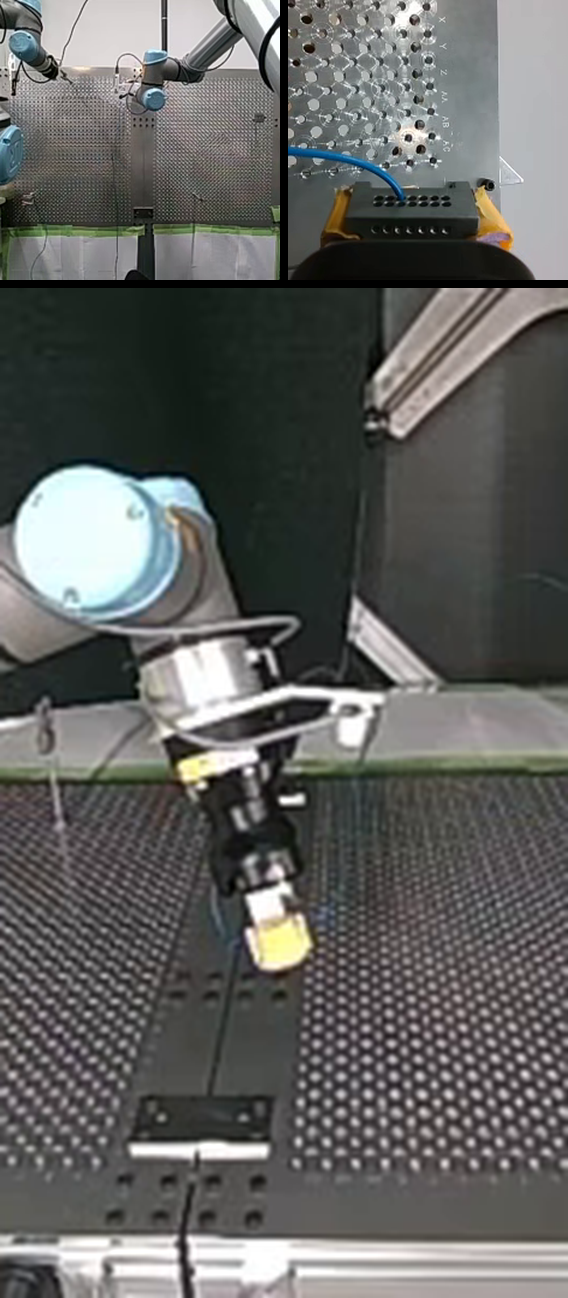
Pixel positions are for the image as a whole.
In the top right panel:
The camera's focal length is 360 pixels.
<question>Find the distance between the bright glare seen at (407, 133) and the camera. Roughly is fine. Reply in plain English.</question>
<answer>It's about 29 centimetres away.</answer>
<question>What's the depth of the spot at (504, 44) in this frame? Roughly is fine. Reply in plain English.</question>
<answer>I'd say 33 centimetres.</answer>
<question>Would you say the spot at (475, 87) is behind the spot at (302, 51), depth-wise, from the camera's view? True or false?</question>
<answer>True</answer>
